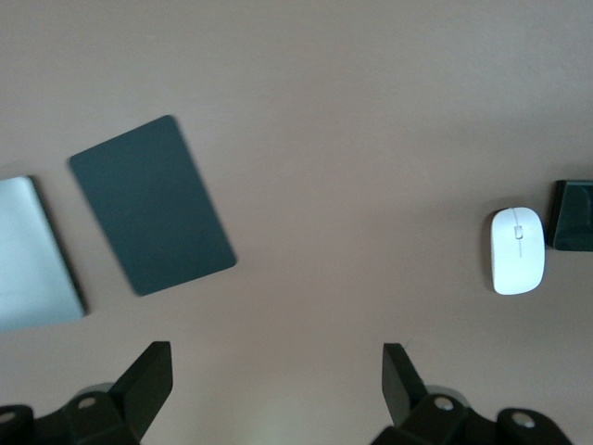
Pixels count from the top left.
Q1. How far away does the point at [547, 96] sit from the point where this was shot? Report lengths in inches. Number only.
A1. 15.6

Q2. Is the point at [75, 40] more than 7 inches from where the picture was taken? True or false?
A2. True.

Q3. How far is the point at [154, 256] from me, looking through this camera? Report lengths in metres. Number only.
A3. 0.488

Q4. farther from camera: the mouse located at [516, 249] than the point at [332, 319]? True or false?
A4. False.

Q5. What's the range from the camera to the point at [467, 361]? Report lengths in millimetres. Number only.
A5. 493

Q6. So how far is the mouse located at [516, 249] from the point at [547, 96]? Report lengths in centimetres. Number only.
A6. 17.5

